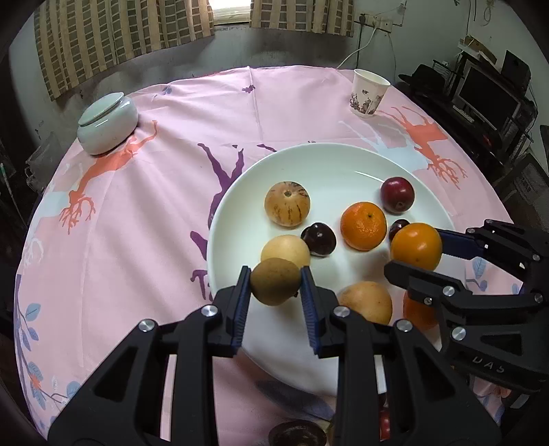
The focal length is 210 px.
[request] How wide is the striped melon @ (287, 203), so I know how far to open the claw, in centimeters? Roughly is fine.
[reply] about 4 centimeters
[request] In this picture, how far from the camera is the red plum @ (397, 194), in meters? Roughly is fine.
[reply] about 0.19 meters
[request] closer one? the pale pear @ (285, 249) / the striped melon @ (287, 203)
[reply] the pale pear
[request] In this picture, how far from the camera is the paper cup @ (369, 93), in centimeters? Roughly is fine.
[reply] about 30 centimeters
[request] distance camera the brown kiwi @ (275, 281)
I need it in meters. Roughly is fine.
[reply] about 0.11 meters
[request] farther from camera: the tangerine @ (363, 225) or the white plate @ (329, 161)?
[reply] the white plate
